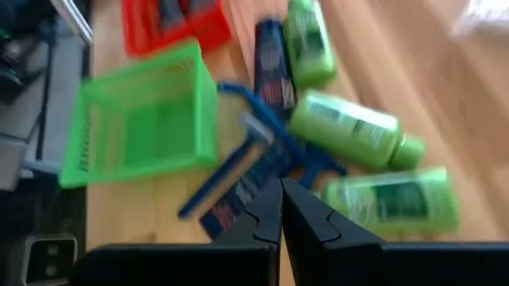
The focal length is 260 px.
[request] Width of the green bottle at <358, 132> please.
[reply] Approx. 42 millimetres.
[request] distance from camera to the green bottle at <358, 132>?
[reply] Approx. 191 millimetres.
[request] How long is the green bottle at <358, 132> please?
[reply] Approx. 97 millimetres.
